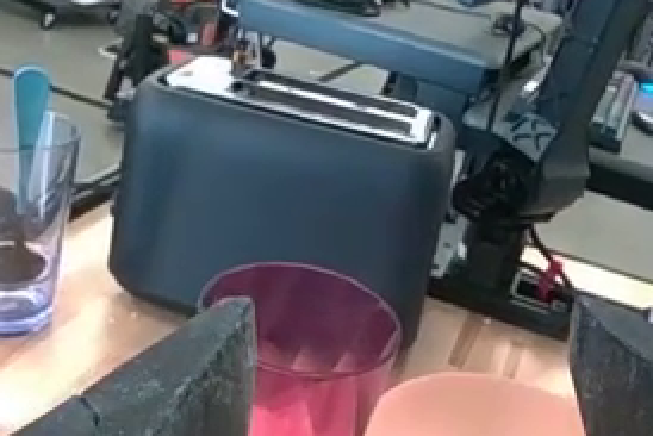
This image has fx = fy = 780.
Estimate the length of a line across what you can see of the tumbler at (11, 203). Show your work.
Physical size ≈ 15.8 cm
Edge pixels: (11, 110), (11, 334)
Apparent size = 334 - 110 = 224 px
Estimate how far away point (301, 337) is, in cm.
38.6
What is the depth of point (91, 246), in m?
0.667
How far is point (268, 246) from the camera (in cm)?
55.3
